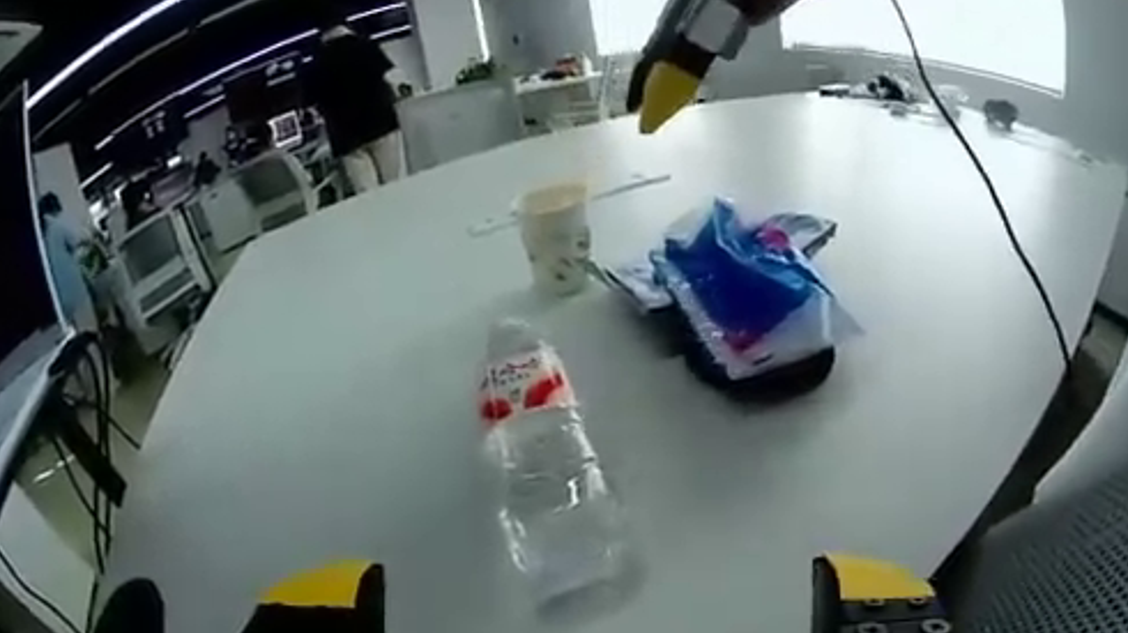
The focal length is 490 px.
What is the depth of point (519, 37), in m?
5.077
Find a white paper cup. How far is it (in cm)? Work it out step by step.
Pixel: (553, 212)
Edge pixels: (522, 240), (589, 237)
Size in the image = √((589 − 522)² + (240 − 237)²) = 67 px
True size ≈ 5.5 cm
Distance = focal length × true size ÷ size in the image = 490 × 5.5 ÷ 67 = 40.2 cm
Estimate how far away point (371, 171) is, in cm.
249.0
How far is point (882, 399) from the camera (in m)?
0.260
